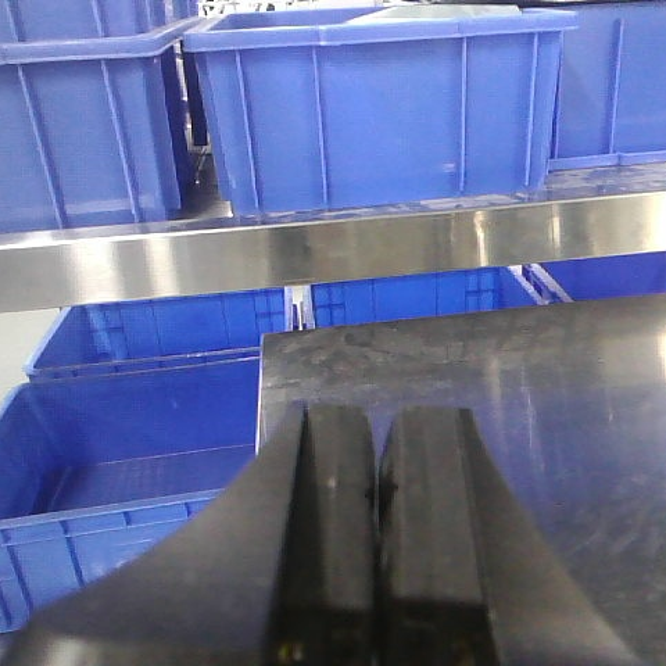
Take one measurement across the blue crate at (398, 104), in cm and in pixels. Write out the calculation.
Real size ~ 32.5 cm
Opposite edges: (207, 116), (553, 95)
Size in pixels = sqrt((553 - 207)**2 + (116 - 95)**2) = 347 px
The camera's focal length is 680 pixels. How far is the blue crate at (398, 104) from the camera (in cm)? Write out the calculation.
Distance from the camera = focal length * real size / size in pixels = 680 * 32.5 / 347 = 63.7 cm
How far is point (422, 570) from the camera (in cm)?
7.8
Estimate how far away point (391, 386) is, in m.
0.54
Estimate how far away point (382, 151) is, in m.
0.65
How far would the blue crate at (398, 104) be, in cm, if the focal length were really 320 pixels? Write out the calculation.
Distance from the camera = focal length * real size / size in pixels = 320 * 32.5 / 347 = 30.0 cm
